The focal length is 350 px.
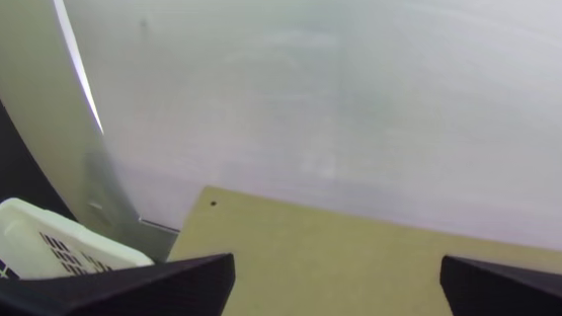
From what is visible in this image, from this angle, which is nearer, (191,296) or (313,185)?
(191,296)

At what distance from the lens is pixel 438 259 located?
360mm

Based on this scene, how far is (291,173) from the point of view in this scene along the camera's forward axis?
592 mm

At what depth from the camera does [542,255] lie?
1.114ft

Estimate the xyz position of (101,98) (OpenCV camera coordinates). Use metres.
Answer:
(-0.370, -0.122, 0.642)

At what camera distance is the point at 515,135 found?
1.284ft

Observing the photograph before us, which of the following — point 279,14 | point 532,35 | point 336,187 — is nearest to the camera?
point 532,35

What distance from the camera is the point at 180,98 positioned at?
0.563 metres

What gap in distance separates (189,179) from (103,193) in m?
0.422

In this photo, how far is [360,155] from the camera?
51.5 cm

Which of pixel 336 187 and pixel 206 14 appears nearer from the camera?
pixel 206 14

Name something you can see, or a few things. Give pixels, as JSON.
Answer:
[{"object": "white basket", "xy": [27, 225]}]

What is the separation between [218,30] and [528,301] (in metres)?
0.466

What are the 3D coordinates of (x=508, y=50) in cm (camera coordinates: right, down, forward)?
(25.6, -13.0, 32.6)

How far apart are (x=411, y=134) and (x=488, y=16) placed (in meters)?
0.197

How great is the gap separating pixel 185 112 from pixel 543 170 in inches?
22.82

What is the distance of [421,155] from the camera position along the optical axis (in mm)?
475

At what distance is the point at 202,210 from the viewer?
444mm
